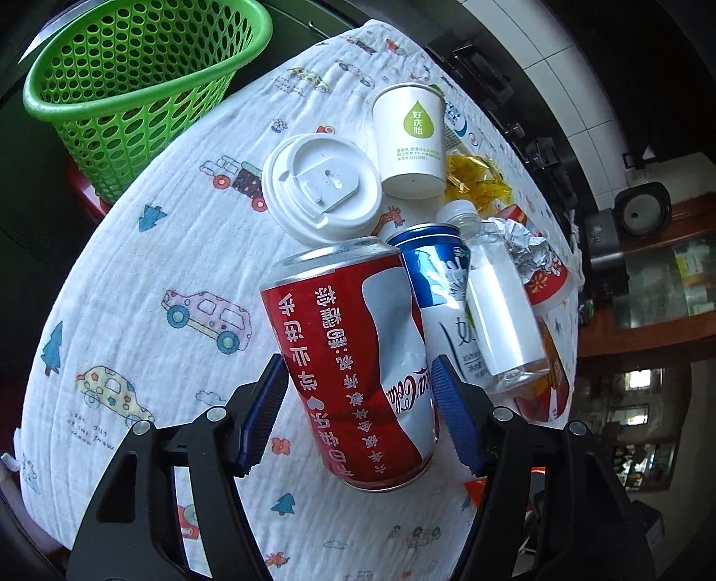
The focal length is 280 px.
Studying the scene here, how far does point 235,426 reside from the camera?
2.79 inches

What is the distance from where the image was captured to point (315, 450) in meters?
0.152

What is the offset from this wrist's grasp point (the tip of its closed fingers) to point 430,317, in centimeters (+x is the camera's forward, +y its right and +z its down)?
(2.4, 4.0, -1.8)

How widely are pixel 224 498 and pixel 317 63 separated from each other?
32.6 cm

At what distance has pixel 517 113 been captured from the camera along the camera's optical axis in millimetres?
701

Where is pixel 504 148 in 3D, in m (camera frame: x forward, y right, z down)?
(0.445, 0.287, -0.280)

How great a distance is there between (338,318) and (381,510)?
0.609 ft

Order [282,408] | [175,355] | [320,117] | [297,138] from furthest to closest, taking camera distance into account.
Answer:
1. [320,117]
2. [297,138]
3. [282,408]
4. [175,355]

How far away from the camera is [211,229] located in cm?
14.1

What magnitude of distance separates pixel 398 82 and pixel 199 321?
1.149 ft

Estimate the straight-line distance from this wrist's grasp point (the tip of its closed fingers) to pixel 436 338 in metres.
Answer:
0.049

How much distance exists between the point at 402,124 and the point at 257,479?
10.27 inches

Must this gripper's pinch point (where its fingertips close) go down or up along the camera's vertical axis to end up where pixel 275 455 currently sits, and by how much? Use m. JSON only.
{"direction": "down", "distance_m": 0.065}

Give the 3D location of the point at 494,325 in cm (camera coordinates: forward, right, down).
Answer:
(19.3, 10.3, 2.8)

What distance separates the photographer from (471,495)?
225mm

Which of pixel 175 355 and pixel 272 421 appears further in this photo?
pixel 175 355

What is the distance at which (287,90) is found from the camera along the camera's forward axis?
18.6 cm

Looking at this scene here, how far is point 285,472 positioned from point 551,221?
0.691 metres

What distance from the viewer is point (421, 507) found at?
0.188 meters

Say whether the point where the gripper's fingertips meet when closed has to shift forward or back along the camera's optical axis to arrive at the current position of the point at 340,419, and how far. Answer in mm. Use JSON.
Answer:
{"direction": "back", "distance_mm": 36}

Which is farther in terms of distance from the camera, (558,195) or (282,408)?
(558,195)

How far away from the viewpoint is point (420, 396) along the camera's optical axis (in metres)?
0.102

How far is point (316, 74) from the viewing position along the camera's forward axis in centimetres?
20.6

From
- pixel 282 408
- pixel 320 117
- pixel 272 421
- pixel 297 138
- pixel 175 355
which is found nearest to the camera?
pixel 272 421

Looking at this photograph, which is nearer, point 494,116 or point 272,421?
point 272,421

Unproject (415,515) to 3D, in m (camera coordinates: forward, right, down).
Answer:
(0.184, 0.049, 0.205)

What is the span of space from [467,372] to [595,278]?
94.3 centimetres
